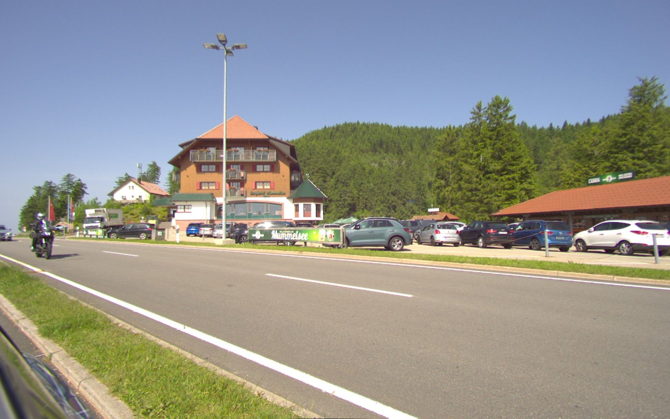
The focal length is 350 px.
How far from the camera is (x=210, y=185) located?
193 feet

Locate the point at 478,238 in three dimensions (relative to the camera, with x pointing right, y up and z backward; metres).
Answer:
(8.71, -1.70, -20.37)

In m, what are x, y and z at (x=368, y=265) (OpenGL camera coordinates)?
(1.13, -1.62, -10.12)

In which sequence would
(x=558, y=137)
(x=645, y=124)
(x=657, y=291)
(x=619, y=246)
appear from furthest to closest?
1. (x=558, y=137)
2. (x=645, y=124)
3. (x=619, y=246)
4. (x=657, y=291)

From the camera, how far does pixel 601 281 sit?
23.4 ft

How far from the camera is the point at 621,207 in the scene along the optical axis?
30.9 meters

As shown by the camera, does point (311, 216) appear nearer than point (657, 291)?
No

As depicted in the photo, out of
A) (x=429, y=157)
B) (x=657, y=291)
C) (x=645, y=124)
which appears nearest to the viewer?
(x=657, y=291)

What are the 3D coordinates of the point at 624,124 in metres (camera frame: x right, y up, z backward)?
(45.72, 12.61, -54.06)

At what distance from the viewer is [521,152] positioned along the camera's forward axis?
51.3 m

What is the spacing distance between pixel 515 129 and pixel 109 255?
5584cm

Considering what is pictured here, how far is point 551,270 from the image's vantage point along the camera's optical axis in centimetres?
801

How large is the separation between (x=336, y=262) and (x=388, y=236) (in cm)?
542

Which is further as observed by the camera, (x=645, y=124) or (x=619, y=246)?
(x=645, y=124)

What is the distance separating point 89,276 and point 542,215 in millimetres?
46549

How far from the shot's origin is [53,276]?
29.9 ft

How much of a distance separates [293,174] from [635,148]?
172ft

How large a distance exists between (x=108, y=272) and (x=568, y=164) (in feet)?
262

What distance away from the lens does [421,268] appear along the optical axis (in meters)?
9.39

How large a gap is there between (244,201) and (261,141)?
33.3 feet

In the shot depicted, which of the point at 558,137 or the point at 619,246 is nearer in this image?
the point at 619,246

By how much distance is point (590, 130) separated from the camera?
2627 inches

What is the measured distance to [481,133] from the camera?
54200 mm
